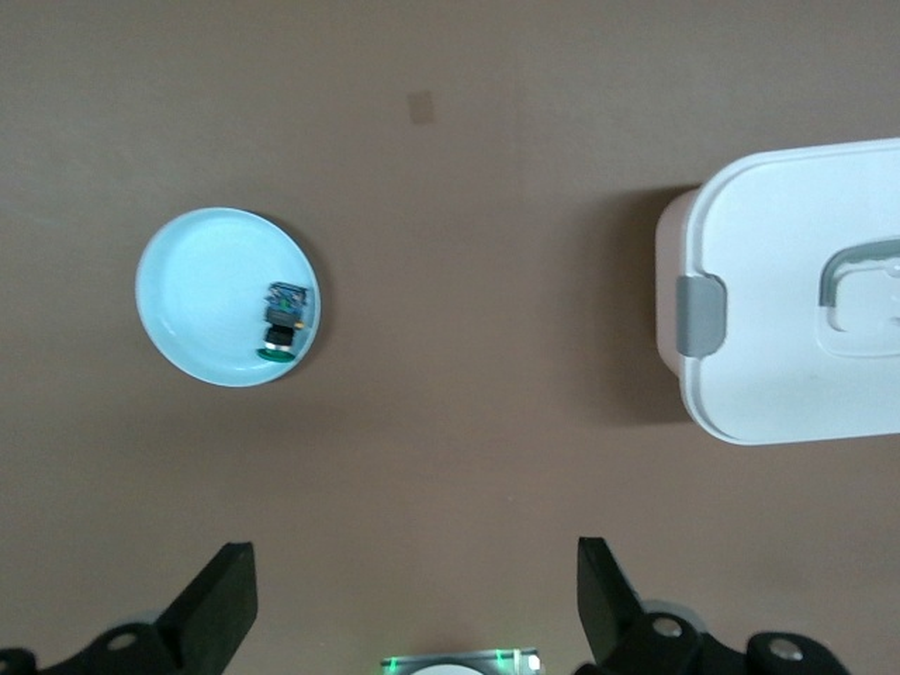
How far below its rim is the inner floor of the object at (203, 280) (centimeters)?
approximately 1.6 cm
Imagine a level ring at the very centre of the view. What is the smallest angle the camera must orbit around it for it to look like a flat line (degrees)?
approximately 77°
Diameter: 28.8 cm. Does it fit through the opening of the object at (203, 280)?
no
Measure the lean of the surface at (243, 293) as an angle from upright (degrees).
approximately 89°
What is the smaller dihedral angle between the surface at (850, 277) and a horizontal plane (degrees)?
approximately 3°
